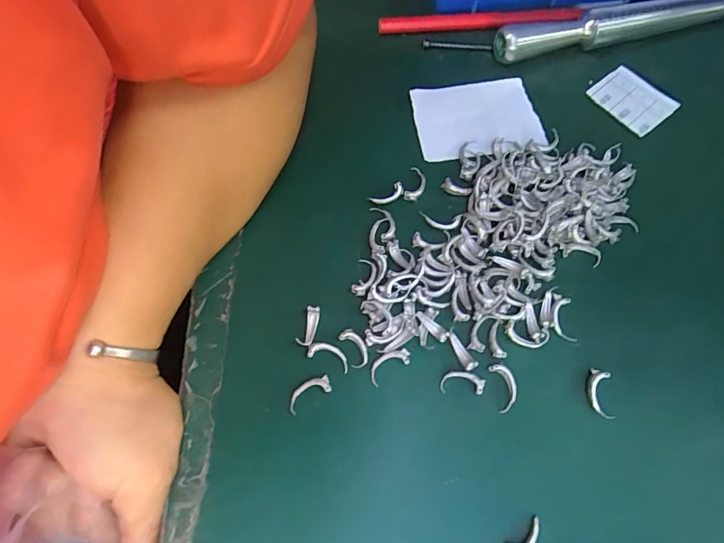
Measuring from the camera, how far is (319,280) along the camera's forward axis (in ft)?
0.797

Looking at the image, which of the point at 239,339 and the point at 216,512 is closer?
the point at 216,512

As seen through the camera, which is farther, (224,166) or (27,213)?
(224,166)

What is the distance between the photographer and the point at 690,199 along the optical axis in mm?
253

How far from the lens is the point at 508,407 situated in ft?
0.705

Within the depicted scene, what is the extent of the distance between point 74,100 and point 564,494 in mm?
248

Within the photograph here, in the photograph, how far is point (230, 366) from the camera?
22.5 cm

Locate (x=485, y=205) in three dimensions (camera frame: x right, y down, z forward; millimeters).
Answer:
(68, -37, 245)

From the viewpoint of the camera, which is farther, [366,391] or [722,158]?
[722,158]

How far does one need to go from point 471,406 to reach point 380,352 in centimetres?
5.1

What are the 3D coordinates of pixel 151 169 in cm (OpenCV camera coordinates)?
(-9.2, -4.5, 19.8)

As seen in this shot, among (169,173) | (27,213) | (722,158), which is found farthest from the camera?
(722,158)

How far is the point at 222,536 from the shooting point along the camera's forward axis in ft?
0.654

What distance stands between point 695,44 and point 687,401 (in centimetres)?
23.8

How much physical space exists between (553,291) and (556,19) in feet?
0.596

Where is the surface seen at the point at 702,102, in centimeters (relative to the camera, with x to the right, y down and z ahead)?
(21.8, -10.8, 28.1)

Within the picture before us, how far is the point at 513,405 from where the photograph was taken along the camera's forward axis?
21.5 centimetres

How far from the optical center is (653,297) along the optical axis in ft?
0.769

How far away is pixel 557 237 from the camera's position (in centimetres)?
24.0

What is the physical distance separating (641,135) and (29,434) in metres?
0.357

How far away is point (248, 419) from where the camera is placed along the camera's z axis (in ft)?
0.711

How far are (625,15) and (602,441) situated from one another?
26.0 centimetres

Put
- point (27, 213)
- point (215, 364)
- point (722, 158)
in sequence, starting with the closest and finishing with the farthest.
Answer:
point (27, 213), point (215, 364), point (722, 158)
